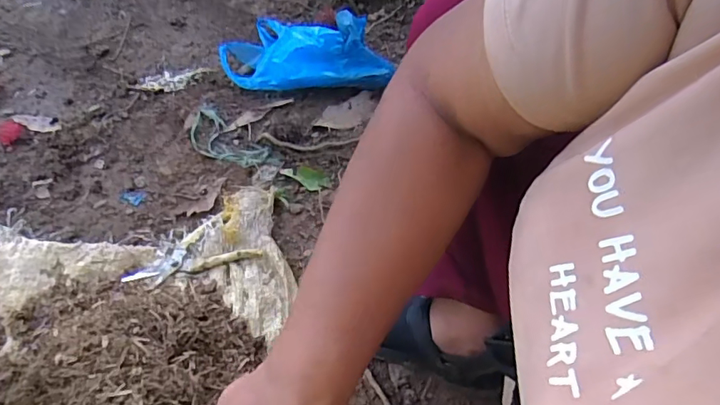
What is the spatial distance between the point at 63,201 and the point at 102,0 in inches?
22.07

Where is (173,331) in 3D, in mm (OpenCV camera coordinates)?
(-205, 142, 559)

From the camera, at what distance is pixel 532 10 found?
219 millimetres

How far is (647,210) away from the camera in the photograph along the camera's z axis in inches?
7.67

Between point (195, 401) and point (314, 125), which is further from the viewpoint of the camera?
point (314, 125)

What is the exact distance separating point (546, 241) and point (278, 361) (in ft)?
0.559

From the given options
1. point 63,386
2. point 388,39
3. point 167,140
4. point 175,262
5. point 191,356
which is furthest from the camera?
point 388,39

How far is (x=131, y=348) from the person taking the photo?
1.741ft

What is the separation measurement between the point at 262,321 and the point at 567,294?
491mm

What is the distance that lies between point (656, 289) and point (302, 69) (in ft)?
2.579

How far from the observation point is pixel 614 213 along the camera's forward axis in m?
0.209

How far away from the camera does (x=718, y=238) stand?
0.171m

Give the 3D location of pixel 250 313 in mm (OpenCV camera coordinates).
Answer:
(-143, 144, 662)

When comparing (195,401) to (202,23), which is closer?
(195,401)

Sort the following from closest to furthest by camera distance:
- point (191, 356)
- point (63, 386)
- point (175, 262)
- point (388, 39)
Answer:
point (63, 386), point (191, 356), point (175, 262), point (388, 39)

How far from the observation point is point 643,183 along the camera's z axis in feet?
0.641

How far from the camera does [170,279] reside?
68.8cm

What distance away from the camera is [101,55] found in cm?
97.9

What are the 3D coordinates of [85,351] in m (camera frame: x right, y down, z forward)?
(-0.280, 0.151, 0.517)

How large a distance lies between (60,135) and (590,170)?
869 mm

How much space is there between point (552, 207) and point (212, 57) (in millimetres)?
887

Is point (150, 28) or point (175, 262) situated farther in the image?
point (150, 28)

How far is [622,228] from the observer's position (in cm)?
20.6
